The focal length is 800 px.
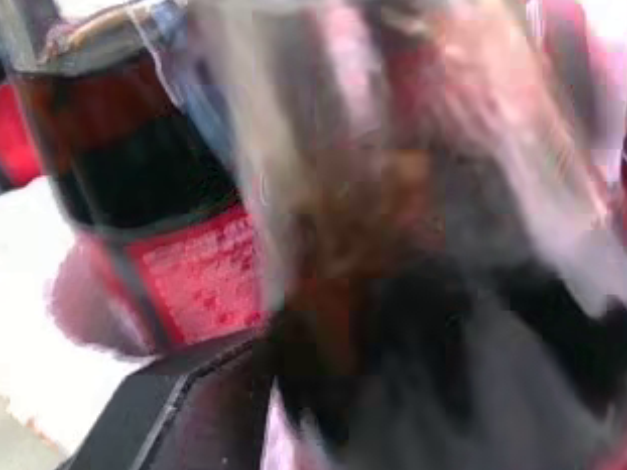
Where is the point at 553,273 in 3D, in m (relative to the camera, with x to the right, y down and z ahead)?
(0.026, 0.004, 0.085)

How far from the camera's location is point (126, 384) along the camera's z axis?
78mm

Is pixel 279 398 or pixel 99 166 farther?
pixel 99 166

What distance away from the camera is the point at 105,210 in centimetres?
14.3

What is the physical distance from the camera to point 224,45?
8.4cm

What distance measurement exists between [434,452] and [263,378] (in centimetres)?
2.3

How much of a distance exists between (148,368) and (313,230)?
0.074 ft

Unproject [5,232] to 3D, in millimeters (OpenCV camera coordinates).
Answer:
(-63, 0, 177)

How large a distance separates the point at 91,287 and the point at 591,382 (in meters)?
0.109

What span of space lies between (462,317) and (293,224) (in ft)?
0.071

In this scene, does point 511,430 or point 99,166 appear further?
point 99,166

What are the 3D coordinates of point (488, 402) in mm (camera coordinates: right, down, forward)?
(18, 18, 82)

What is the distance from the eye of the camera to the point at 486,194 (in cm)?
8.2

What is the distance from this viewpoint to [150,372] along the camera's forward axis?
0.081 meters

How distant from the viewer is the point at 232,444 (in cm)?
8.4

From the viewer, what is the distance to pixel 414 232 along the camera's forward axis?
0.276 feet

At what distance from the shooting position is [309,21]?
79 millimetres

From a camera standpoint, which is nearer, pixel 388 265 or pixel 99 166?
pixel 388 265

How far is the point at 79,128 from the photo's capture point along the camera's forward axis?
0.459 feet
